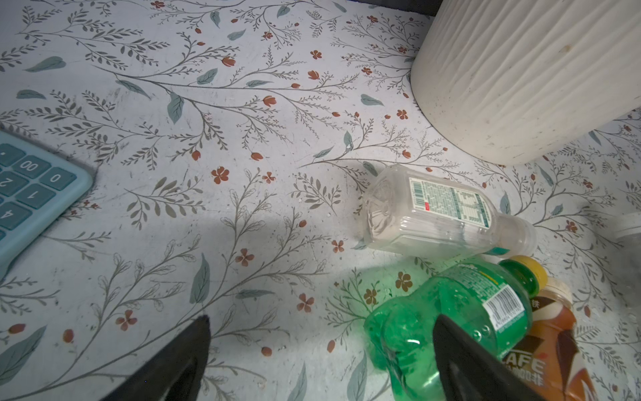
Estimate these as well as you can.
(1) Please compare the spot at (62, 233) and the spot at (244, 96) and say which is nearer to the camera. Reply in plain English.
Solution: Closer: the spot at (62, 233)
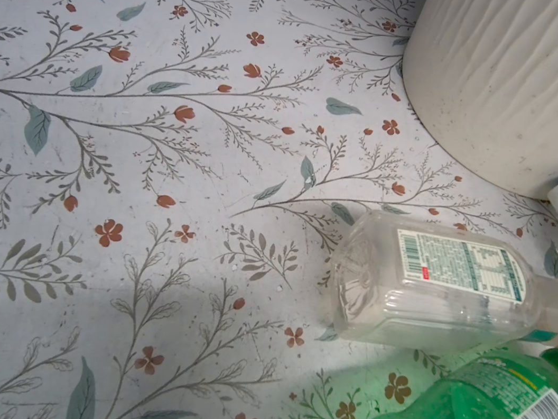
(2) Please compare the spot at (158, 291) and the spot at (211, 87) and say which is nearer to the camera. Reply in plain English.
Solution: Closer: the spot at (158, 291)
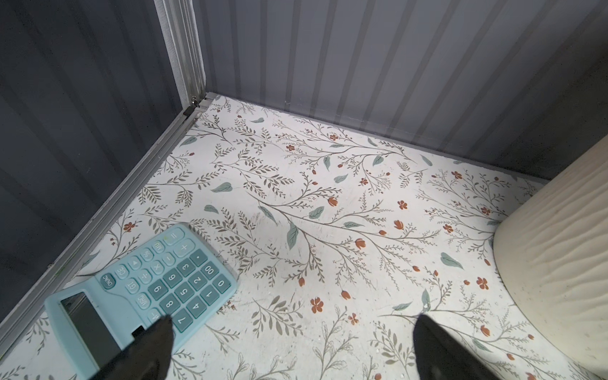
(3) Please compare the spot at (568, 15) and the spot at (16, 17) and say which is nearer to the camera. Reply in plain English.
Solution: Closer: the spot at (16, 17)
